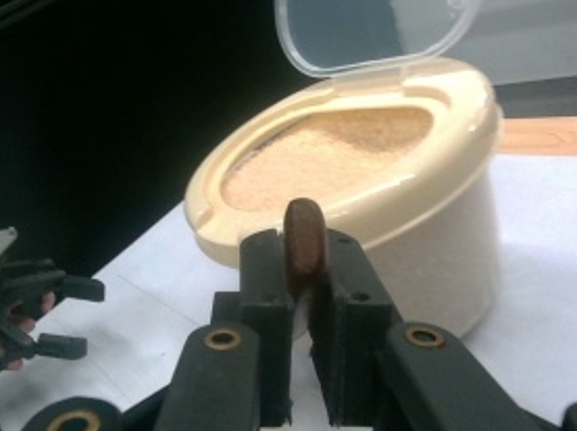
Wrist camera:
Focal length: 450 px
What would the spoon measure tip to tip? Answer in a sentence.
Measured end to end, the spoon is approximately 1.9 cm.
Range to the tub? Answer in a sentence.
Relative to the camera, the tub sits at a depth of 21.2 cm.
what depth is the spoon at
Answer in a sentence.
From the look of it, the spoon is 8.9 cm from the camera.
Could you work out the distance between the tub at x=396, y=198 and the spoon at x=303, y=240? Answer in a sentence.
The distance separating the tub and the spoon is roughly 13.7 cm.
